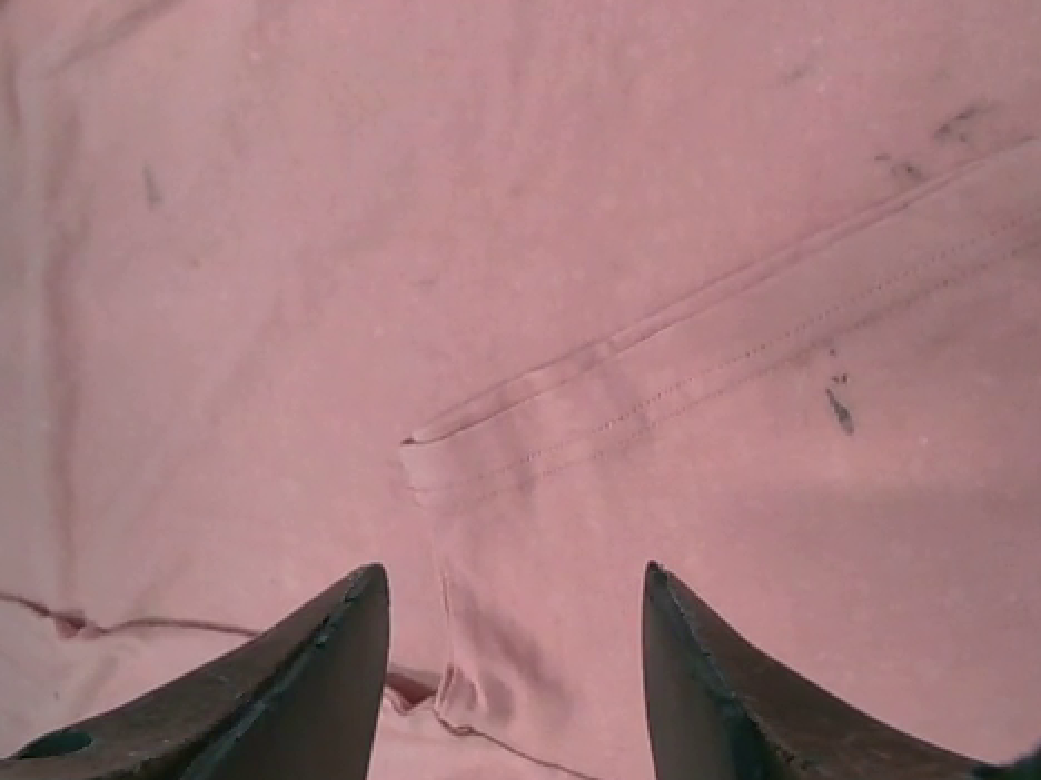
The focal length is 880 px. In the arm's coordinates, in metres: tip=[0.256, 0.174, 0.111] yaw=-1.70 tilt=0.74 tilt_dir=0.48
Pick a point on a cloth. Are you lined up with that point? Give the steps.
Cloth: pixel (185, 227)
Where the gripper would land, going straight down: (703, 452)
Error right in the image ≈ -0.182 m
Error up in the image ≈ 0.059 m
Image right, in the arm's axes = (cos(yaw), sin(yaw)) = (cos(-1.70), sin(-1.70)) = (-0.129, -0.992)
Image up, in the arm's axes = (-sin(yaw), cos(yaw)) = (0.992, -0.129)
Move = error right × image right + error up × image up = -0.182 × (-0.129, -0.992) + 0.059 × (0.992, -0.129) = (0.082, 0.173) m
Target = tip + move = (0.256, 0.174) + (0.082, 0.173) = (0.338, 0.347) m
Length of the move = √(0.082² + 0.173²) = 0.191 m
Lined up (within 0.02 m)? 0.191 ≥ 0.02, so no
